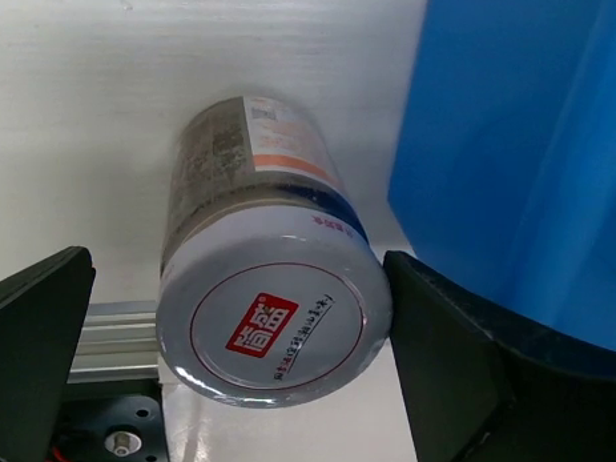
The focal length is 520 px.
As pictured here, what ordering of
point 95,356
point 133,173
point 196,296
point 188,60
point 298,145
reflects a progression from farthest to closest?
point 95,356 → point 133,173 → point 188,60 → point 298,145 → point 196,296

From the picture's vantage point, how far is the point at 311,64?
0.193 metres

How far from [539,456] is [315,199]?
7.6 centimetres

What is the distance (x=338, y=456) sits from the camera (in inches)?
12.74

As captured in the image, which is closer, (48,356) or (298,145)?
(48,356)

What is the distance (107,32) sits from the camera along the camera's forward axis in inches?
6.82

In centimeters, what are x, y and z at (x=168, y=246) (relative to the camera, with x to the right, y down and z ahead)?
(-3.7, 0.4, 13.5)

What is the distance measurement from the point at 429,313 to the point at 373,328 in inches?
1.08

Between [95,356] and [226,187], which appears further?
[95,356]

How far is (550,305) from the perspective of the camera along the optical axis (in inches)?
4.62

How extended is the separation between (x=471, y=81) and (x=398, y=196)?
7.0cm

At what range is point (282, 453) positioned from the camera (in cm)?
31.4

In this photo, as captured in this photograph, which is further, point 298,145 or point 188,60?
point 188,60

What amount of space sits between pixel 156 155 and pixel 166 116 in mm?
17

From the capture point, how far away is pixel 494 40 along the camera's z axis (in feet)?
0.442

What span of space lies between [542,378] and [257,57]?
152mm

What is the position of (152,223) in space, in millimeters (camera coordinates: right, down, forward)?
(-67, -3, 220)

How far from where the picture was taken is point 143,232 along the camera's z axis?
0.221 metres

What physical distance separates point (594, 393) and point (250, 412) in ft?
0.831

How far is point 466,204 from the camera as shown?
148 millimetres

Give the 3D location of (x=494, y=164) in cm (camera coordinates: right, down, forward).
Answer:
(4.5, -1.7, 13.3)

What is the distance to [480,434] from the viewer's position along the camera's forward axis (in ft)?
0.289

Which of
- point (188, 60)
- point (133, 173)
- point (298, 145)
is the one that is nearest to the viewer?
point (298, 145)
